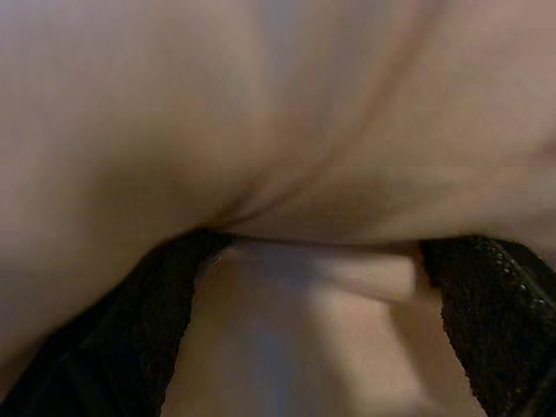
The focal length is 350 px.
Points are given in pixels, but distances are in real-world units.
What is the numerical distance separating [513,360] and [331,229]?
40 millimetres

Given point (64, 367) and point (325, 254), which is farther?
point (325, 254)

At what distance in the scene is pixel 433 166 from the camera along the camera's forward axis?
0.06m

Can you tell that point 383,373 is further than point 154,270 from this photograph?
Yes

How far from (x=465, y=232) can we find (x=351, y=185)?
2.9 centimetres

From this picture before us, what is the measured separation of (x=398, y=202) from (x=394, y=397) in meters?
0.06

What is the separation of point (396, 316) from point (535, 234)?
1.60 inches

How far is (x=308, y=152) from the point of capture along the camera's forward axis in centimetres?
6.1

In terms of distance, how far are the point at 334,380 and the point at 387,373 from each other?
1.4 cm

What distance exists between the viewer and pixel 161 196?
61 mm

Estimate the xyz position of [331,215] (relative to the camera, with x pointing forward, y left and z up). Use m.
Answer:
(0.069, -0.010, -0.002)

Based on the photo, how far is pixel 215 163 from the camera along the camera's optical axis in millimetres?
59

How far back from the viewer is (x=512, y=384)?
6.4 cm

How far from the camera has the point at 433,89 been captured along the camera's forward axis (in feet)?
0.19

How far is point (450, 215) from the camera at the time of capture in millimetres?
68

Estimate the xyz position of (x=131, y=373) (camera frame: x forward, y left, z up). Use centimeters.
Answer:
(6.2, 2.6, -3.0)

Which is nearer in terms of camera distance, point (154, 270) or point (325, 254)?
point (154, 270)

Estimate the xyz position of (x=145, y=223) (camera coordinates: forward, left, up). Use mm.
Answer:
(64, 24, -3)

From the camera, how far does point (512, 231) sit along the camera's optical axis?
0.07m

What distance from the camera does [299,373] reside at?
92 millimetres
